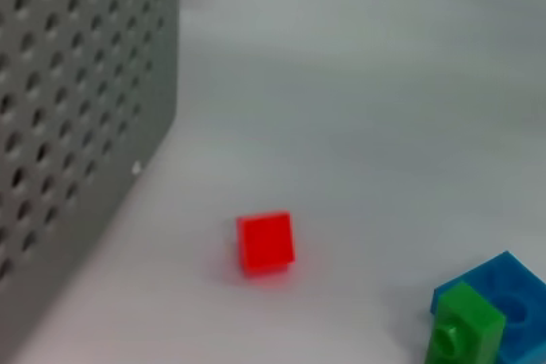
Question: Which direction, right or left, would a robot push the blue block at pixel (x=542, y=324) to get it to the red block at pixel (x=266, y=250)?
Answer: left

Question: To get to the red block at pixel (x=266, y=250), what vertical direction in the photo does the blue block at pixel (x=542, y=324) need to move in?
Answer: up

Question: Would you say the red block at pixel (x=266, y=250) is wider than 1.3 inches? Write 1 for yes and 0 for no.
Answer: 0

